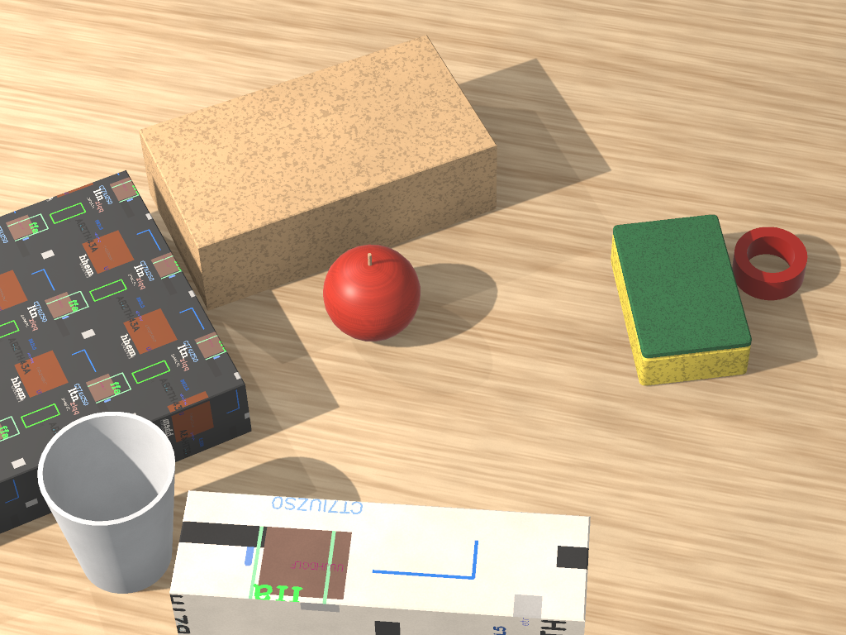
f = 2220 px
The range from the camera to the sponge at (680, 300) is 1.45m.
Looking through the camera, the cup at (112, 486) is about 1.37m away.
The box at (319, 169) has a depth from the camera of 1.49m.
